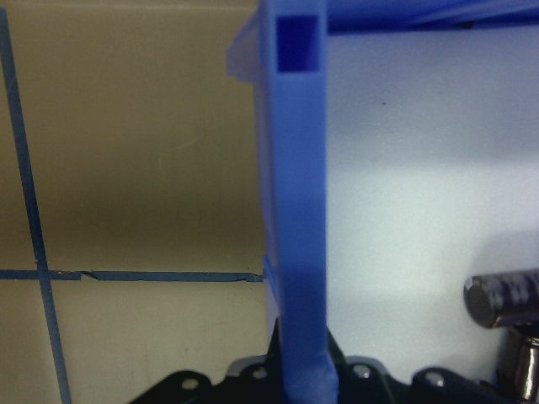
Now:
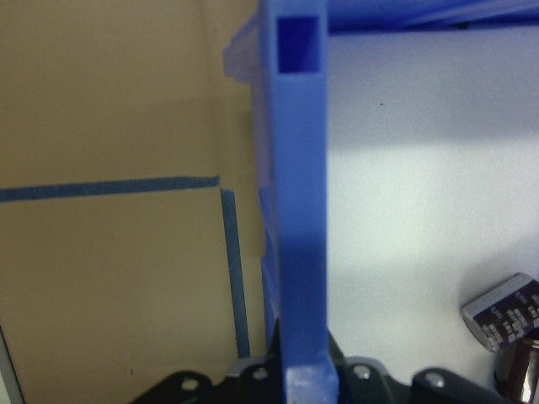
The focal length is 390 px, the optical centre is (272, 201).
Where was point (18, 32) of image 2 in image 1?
out of view
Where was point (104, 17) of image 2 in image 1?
out of view
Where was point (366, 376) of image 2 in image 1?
on the gripper
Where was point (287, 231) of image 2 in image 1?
moved
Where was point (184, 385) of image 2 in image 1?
on the gripper
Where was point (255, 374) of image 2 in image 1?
on the gripper
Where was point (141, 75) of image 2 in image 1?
out of view
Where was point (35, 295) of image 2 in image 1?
out of view
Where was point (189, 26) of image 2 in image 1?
out of view
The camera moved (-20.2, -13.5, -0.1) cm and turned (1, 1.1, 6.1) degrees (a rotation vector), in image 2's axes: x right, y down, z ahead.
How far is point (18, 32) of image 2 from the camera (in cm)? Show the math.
Match in image 1: out of view, so can't triangulate
Estimated depth ≈ 24.5 cm
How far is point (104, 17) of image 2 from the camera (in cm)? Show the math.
Match in image 1: out of view, so can't triangulate
Estimated depth ≈ 24.6 cm
